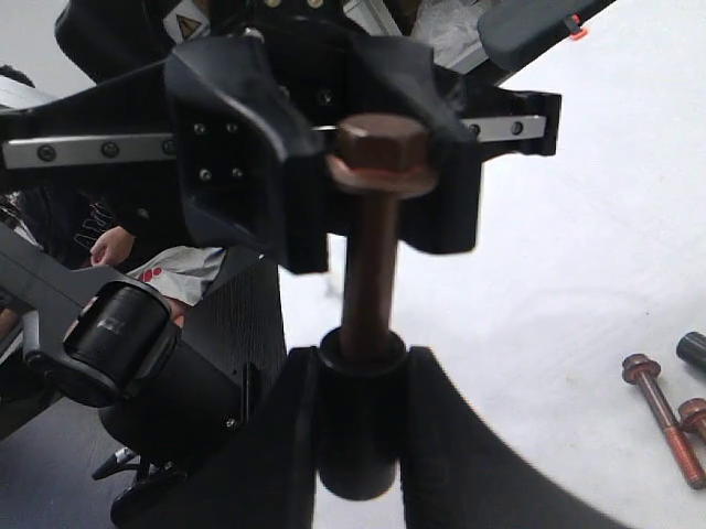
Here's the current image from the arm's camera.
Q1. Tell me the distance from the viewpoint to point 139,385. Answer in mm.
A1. around 449 mm

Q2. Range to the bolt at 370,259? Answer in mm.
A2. around 93 mm

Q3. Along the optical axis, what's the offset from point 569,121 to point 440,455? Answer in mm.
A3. around -457 mm

